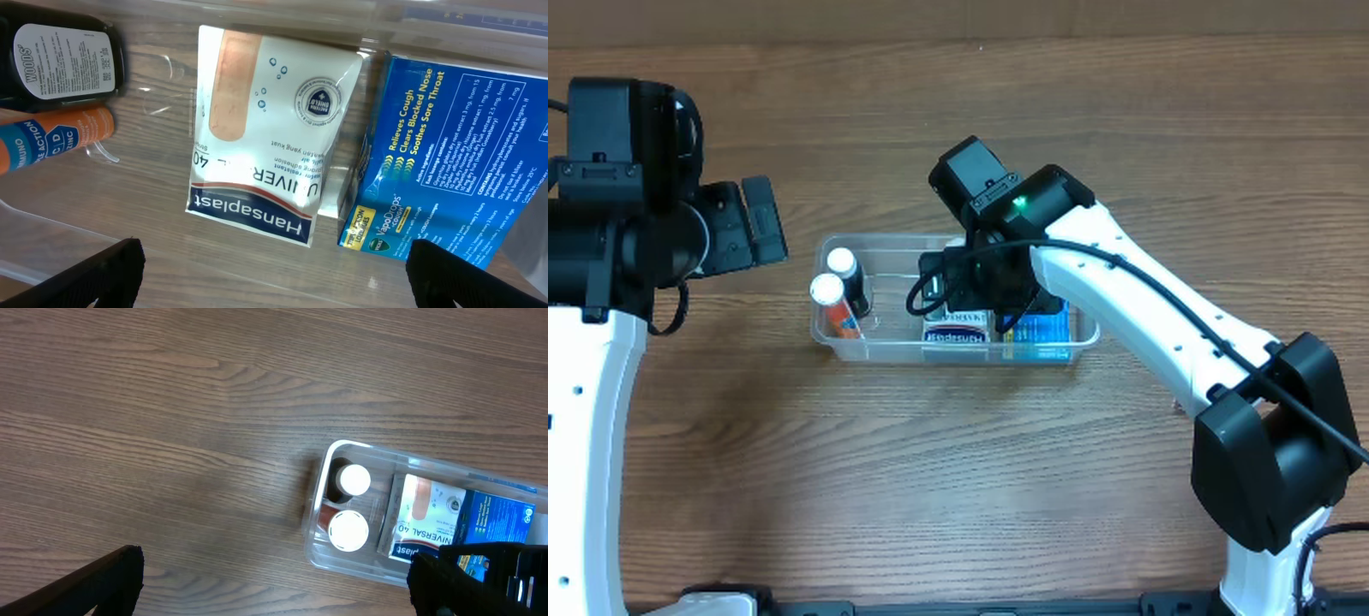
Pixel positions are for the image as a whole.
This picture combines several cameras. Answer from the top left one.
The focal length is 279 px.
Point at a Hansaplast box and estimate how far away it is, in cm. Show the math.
Pixel: (266, 128)
Opposite edges: (230, 224), (283, 38)
Size in the image = √((283 − 230)² + (224 − 38)²) = 193 px
Real size ≈ 10.3 cm
Distance from the camera = focal length × real size / size in the image = 279 × 10.3 / 193 = 14.9 cm
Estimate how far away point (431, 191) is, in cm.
13.5
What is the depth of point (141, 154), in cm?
21.2
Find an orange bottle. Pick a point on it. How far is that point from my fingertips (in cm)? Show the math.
Where the fingertips would meet: at (271, 254), depth ≈ 9.5 cm
Orange bottle: at (51, 140), depth ≈ 16.0 cm
Ahead = object depth − fingertip depth = 16.0 − 9.5 = 6.5 cm
Right of the fingertips ≈ -12.8 cm
Down from the fingertips ≈ -4.2 cm
Distance = √(ahead² + right² + down²) = √(6.5² + (-12.8)² + (-4.2)²) = 15.0 cm
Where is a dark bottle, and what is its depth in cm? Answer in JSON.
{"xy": [59, 56], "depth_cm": 14.9}
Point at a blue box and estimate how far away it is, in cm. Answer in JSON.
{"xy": [453, 154], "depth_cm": 12.6}
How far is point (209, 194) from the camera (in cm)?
15.7
